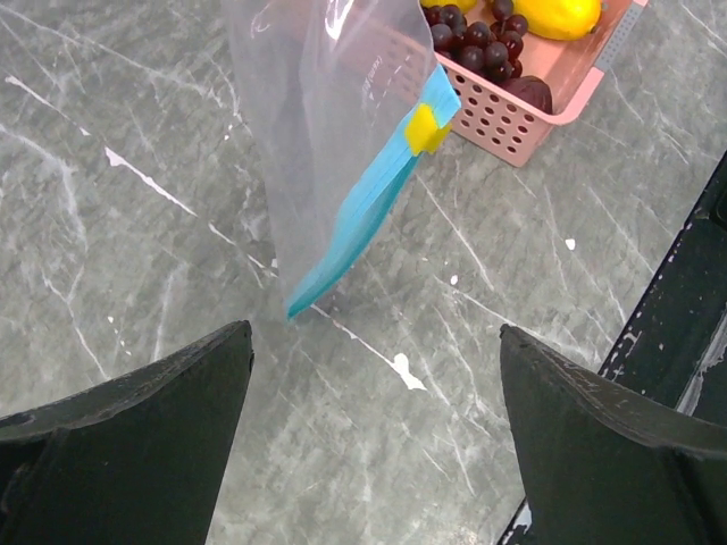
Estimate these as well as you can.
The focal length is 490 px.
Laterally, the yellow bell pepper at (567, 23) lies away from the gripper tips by 0.16m right.
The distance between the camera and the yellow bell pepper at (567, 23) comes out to 0.43m.
